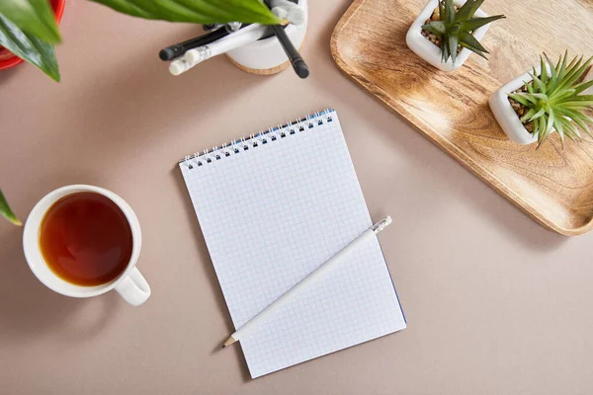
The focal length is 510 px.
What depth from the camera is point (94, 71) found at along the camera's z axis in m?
0.65

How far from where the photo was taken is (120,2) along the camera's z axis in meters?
0.33

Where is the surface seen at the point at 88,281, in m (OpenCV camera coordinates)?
(-0.25, 0.10, 0.62)

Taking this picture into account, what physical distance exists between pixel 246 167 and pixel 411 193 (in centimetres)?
22

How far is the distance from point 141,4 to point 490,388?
0.63m

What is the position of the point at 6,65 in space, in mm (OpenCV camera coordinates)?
(-347, -158, 608)

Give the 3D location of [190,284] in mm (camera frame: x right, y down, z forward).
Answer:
(-139, 114, 664)

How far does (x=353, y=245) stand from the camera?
0.65 meters

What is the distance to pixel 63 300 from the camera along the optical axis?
0.66 meters

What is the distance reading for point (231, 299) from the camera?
2.16ft

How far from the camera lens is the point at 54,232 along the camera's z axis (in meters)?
0.62

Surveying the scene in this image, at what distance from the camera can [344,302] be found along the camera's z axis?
2.18 ft

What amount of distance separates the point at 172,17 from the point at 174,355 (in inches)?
18.6

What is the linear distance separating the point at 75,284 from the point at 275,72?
0.36 meters

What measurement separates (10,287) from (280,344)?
36 centimetres

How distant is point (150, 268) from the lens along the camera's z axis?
2.18 ft

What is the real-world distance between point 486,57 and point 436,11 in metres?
0.09

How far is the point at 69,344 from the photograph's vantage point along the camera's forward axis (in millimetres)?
663
